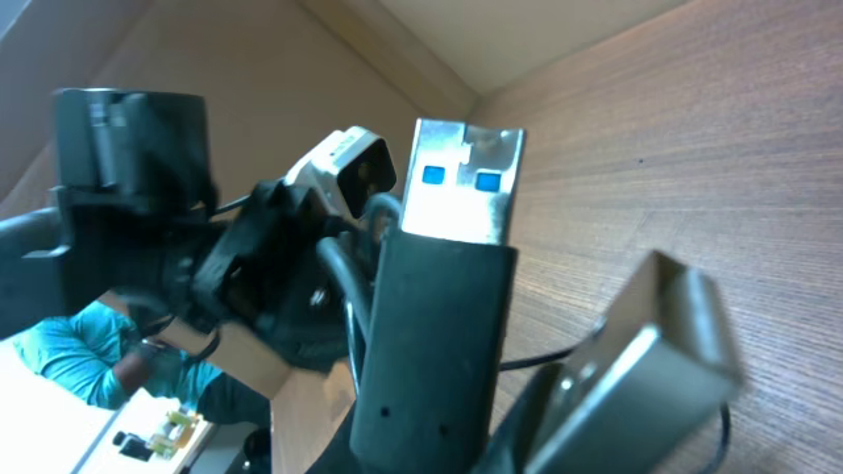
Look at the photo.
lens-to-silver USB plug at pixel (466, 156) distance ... 0.086 metres
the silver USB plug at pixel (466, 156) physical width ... 0.021 metres
